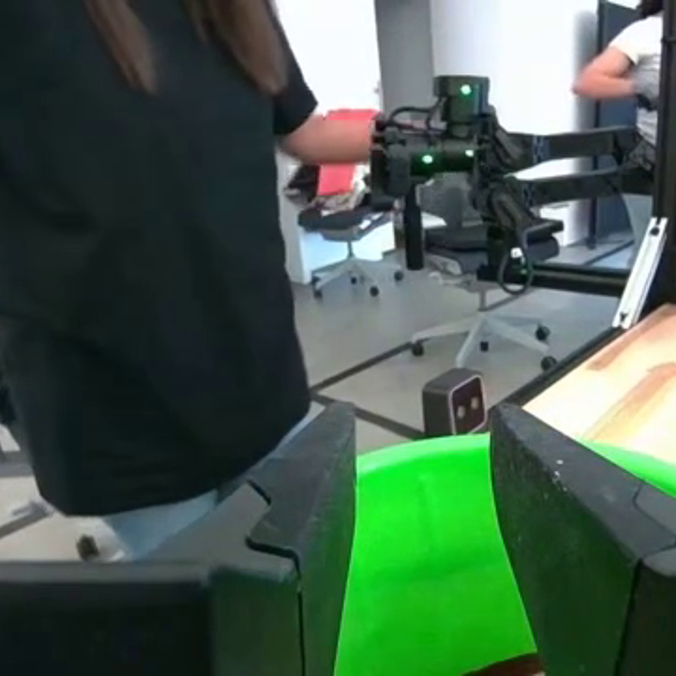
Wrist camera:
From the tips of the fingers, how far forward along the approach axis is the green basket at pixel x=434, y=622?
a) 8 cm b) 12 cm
a
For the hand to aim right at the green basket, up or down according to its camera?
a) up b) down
b
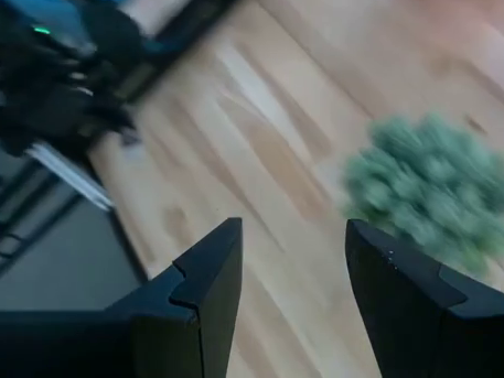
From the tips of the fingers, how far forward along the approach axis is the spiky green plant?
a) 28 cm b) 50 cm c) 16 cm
c
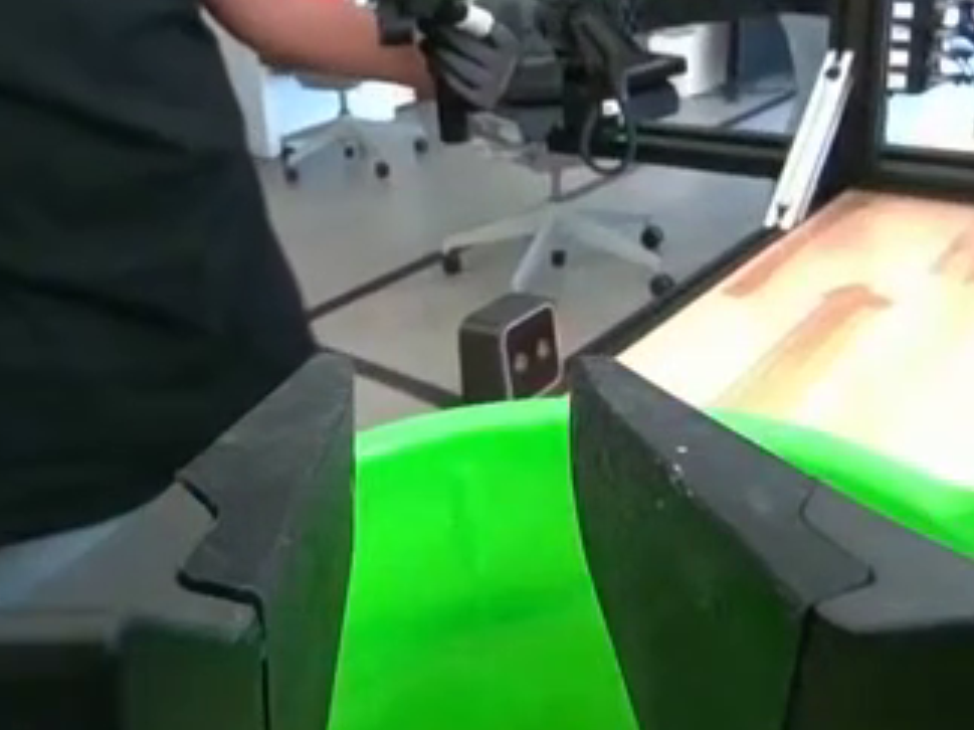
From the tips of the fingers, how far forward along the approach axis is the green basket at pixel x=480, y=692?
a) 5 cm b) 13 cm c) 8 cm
c
